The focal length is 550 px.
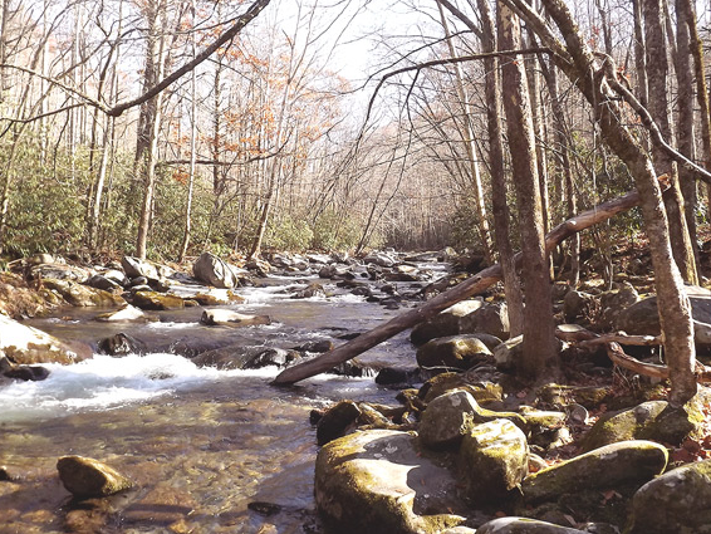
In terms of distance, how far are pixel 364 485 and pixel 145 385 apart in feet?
15.4

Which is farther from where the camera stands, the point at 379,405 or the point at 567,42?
the point at 379,405

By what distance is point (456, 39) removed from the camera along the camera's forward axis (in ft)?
46.1

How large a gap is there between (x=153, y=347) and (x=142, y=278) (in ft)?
19.9

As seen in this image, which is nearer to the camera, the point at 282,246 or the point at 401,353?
the point at 401,353

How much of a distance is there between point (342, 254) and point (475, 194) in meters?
21.7

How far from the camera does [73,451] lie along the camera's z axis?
496 centimetres

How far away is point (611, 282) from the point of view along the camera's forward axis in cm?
909

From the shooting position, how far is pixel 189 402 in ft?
21.5

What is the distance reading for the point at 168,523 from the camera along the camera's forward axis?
378cm

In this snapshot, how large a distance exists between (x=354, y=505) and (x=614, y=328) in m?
3.79

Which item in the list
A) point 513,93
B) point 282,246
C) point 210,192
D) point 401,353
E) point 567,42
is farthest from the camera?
point 282,246

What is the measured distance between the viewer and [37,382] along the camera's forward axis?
6.98m

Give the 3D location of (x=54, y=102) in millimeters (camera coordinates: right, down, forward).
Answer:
(-20246, -11072, 36672)

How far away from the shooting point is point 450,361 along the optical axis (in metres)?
7.32

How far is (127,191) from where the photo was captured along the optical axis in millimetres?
18900

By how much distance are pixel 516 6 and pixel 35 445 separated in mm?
5399

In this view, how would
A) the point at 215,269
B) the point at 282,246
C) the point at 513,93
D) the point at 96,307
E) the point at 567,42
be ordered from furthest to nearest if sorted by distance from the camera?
the point at 282,246 → the point at 215,269 → the point at 96,307 → the point at 513,93 → the point at 567,42

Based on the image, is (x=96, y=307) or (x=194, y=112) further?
(x=194, y=112)

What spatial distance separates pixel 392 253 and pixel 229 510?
35766 millimetres

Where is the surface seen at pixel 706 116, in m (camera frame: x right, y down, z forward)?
(2.49, -1.07, 3.91)

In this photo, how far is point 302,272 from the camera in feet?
78.0

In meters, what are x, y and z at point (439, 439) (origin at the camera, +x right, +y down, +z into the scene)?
(0.62, 1.28, 4.09)
